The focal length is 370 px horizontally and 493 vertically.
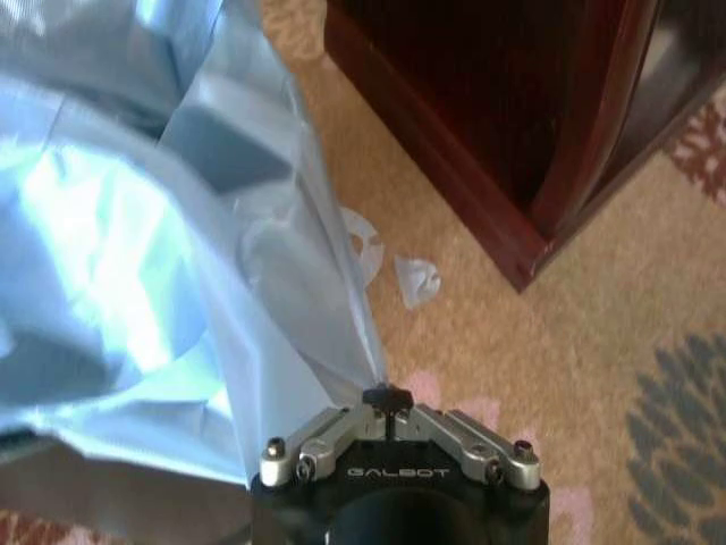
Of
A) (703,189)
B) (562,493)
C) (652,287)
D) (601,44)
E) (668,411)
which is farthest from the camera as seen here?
(703,189)

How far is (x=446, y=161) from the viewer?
0.487 meters

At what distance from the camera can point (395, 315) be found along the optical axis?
0.438 meters

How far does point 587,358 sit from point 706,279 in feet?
0.710

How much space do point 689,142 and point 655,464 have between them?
1.460 feet

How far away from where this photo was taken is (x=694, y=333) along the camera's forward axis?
456 millimetres

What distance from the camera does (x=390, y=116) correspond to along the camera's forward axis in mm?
546

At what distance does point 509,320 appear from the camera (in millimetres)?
444

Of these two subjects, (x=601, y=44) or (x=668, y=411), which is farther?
(x=668, y=411)

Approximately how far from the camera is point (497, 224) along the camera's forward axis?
45.2cm

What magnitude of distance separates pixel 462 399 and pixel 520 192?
0.192 metres

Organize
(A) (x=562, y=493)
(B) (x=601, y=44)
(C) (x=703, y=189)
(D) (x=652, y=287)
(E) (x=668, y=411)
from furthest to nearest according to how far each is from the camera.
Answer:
(C) (x=703, y=189) → (D) (x=652, y=287) → (E) (x=668, y=411) → (A) (x=562, y=493) → (B) (x=601, y=44)

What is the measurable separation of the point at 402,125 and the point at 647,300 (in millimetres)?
366

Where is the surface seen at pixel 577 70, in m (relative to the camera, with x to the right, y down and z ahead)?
(0.183, -0.134, 0.321)

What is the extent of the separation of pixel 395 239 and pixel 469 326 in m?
0.125

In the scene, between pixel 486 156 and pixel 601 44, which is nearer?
pixel 601 44

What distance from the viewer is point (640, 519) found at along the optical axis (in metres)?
0.363

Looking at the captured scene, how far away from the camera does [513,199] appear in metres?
0.428

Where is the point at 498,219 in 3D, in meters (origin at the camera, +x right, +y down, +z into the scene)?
(0.158, -0.051, 0.450)

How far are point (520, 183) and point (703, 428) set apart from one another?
0.935 ft

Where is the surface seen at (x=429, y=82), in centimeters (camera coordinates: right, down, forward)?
(8.3, -19.8, 50.3)

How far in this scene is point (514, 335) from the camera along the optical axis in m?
0.437
